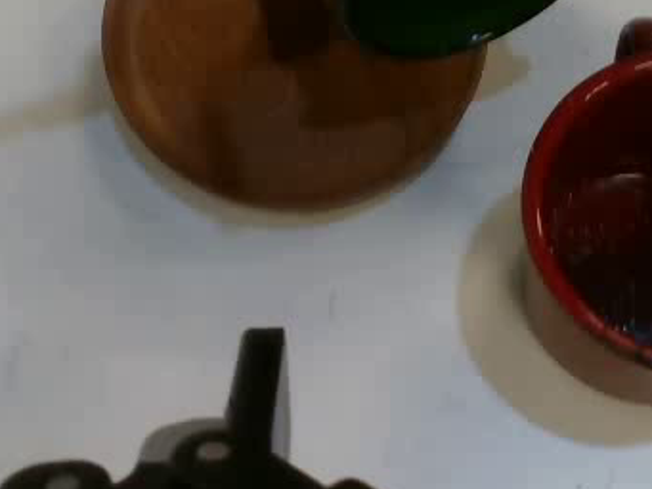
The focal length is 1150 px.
Question: Compute the depth of pixel (308, 381) in camera coordinates. [cm]
Answer: Around 42.6 cm.

Question: What's the camera depth reading for pixel (79, 155), in cm?
Answer: Close to 45.9 cm.

Question: Say which is nearer to the lens: pixel (576, 350) or pixel (549, 35).
Answer: The closer one is pixel (576, 350).

Question: Check whether pixel (392, 386) lies at a greater depth than pixel (572, 308). Return a boolean.
Answer: True

Question: Let me know the depth of pixel (280, 197). [cm]
Answer: I'd estimate 44.0 cm.

Question: I'm wondering how far pixel (79, 155) is from pixel (549, 35). [cm]
Answer: Close to 19.3 cm.

